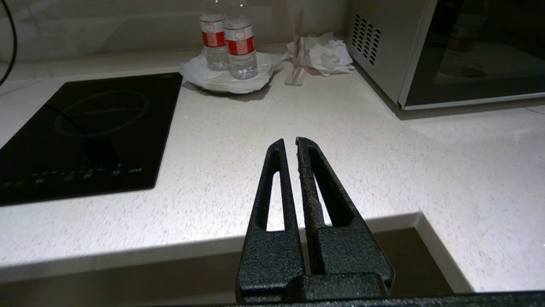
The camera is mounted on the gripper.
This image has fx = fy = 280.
**Question:** Where along the depth axis is the surface at (225, 262), counting from the camera? I need it in centimetres. Format: JSON
**Answer:** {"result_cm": 46.4}

**Question:** Need to know how much deeper the surface at (101, 184) is than the surface at (486, 245). I need it in centimetres. Format: JSON
**Answer:** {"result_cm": 9.1}

**Question:** Checking: how far is the surface at (462, 141) from my camera right now? I need it in centimetres. Format: JSON
**Answer:** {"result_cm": 50.5}

**Question:** Which lies at a shorter distance from the camera: the surface at (392, 223) or the surface at (410, 60)? Format: JSON
**Answer:** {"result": "surface at (392, 223)"}

**Question:** In this image, is the surface at (509, 143) over 100 centimeters away from the camera? Format: JSON
**Answer:** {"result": false}

**Question:** Give the 3D distance separating the surface at (486, 245) and the surface at (509, 143). I need it in centimetres. Format: JSON
**Answer:** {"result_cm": 25.6}

